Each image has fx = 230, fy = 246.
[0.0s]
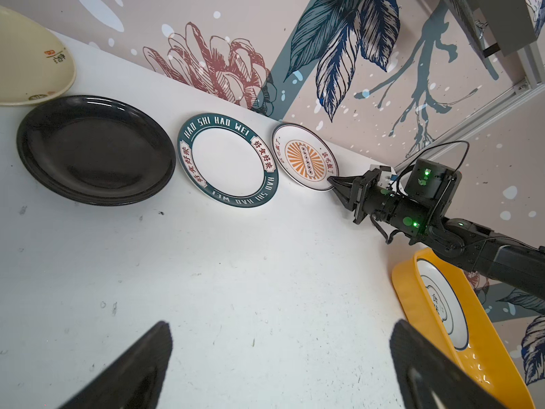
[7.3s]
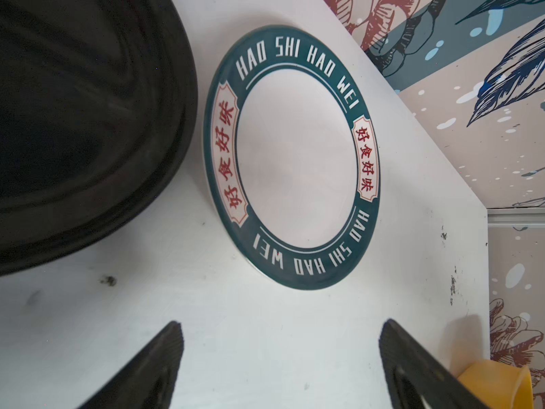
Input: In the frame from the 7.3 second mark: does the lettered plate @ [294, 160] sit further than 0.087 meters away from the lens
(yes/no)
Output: yes
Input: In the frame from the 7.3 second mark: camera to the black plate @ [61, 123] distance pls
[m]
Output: 0.09 meters
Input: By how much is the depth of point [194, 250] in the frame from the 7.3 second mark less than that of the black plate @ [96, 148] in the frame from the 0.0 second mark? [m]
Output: 0.15 meters
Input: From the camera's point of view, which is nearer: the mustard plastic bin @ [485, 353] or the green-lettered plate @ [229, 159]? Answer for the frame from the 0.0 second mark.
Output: the green-lettered plate
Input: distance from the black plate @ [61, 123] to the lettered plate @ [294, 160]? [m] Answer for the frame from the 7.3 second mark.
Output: 0.13 meters
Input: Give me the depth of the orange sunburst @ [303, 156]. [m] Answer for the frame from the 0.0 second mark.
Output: 0.53 meters
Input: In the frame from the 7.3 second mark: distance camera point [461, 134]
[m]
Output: 0.38 meters
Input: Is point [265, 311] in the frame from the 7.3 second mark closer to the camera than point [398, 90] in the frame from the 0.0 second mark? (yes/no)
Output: yes
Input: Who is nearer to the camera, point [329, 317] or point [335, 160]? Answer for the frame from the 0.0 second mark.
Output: point [329, 317]
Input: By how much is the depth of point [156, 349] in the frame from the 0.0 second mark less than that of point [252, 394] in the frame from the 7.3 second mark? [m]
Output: 0.06 meters
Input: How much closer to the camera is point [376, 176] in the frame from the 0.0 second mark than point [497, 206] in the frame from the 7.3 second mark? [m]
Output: 0.17 meters
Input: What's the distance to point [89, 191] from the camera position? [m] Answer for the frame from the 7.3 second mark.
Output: 0.10 meters
